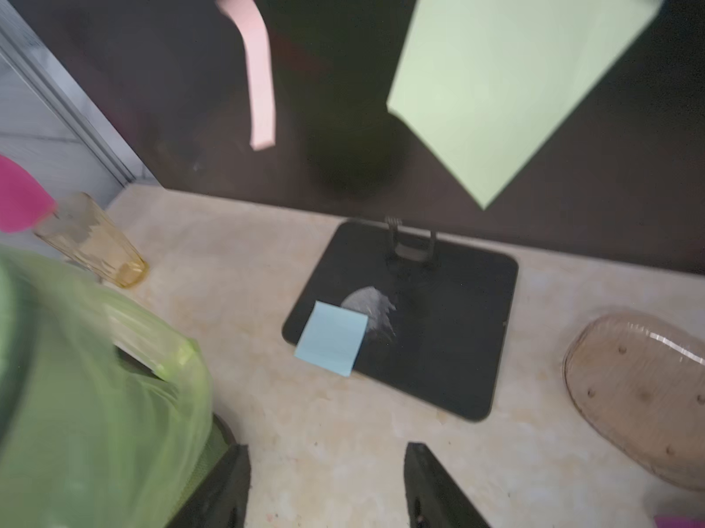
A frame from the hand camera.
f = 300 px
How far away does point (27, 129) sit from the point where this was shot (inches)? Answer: 19.0
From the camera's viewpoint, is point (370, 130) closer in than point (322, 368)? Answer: Yes.
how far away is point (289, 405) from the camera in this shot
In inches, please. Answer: 13.1
